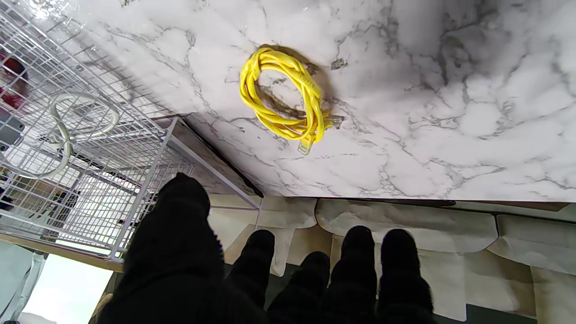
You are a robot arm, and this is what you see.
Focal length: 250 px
**More than 20 cm wide: is that true of the yellow coil?**
No

